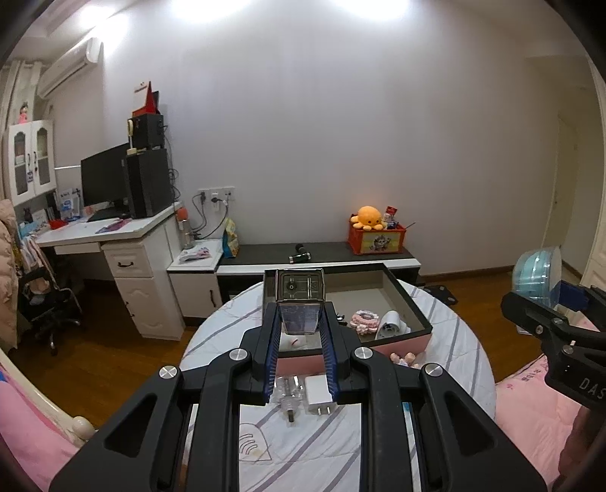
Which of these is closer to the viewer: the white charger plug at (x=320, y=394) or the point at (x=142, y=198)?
The white charger plug at (x=320, y=394)
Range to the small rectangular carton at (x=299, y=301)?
About 0.091 meters
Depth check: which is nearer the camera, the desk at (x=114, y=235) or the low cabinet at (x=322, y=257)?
The desk
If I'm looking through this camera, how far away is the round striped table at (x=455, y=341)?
About 0.344 meters
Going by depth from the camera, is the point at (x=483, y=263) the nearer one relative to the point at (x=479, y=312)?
No
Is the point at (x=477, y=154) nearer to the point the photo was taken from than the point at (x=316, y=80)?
No
